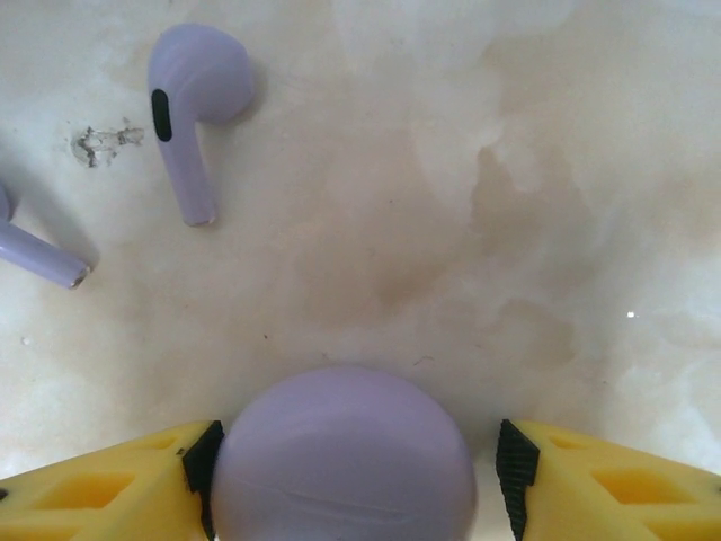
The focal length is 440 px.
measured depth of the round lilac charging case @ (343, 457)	7.3 centimetres
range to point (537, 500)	7.5 centimetres
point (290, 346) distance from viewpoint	9.0 centimetres
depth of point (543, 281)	8.5 centimetres
